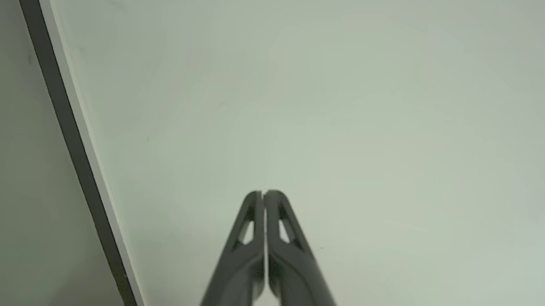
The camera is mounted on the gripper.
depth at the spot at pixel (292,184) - 77 centimeters
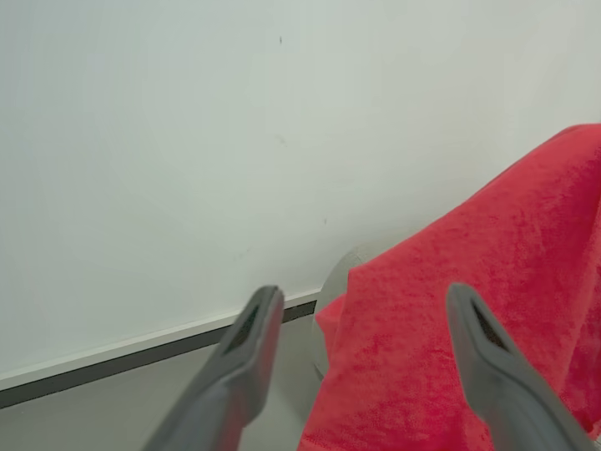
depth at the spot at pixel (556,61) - 113 centimeters
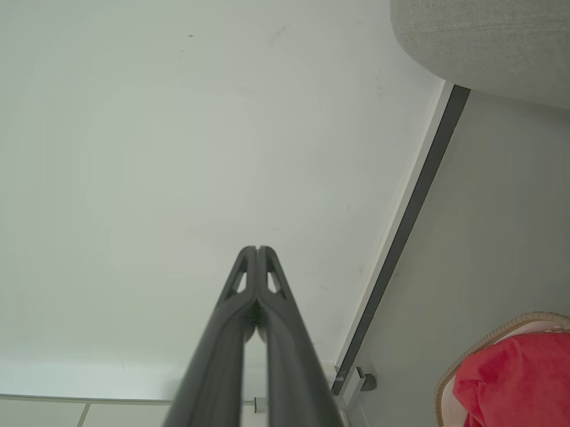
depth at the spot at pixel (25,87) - 53 centimeters
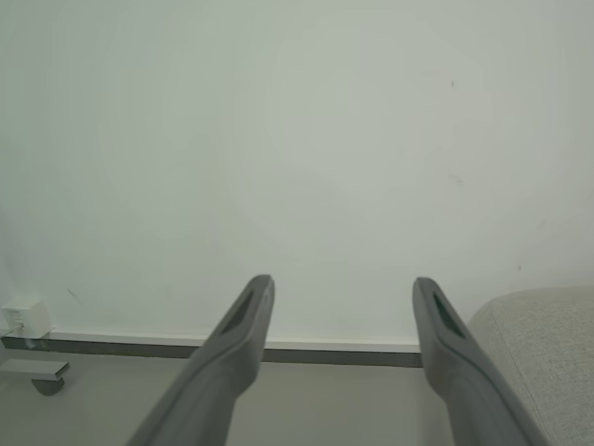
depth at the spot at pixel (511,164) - 58 centimeters
